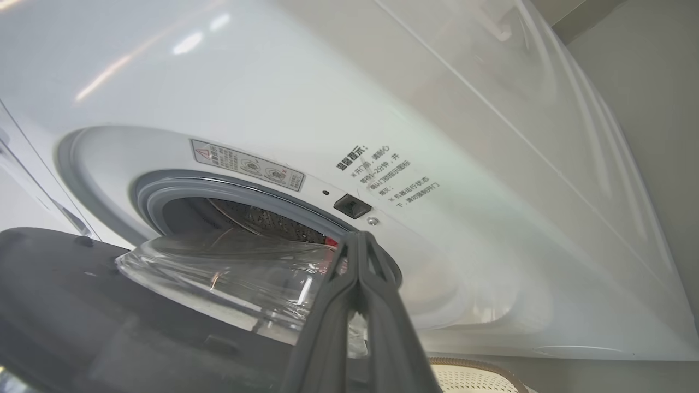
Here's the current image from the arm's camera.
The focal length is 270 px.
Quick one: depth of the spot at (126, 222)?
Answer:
roughly 30.9 centimetres
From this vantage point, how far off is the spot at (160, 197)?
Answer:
roughly 24.1 centimetres
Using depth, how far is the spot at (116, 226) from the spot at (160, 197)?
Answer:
roughly 13.1 centimetres
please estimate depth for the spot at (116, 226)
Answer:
roughly 30.9 centimetres
